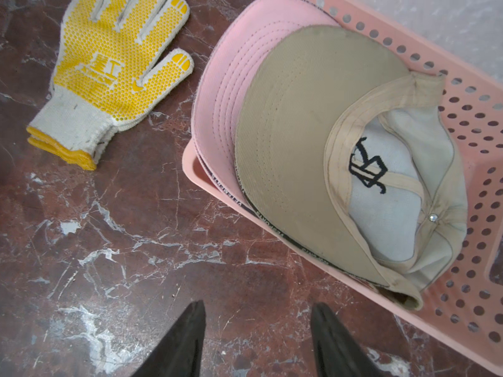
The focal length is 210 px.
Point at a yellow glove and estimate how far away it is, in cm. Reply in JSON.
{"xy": [107, 85], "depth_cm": 24.0}
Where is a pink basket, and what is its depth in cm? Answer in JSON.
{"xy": [482, 316], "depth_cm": 18.3}
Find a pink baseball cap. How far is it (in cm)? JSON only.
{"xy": [270, 19], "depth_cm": 16.5}
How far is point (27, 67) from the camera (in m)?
0.26
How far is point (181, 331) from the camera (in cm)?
7.4
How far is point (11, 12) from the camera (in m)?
0.27
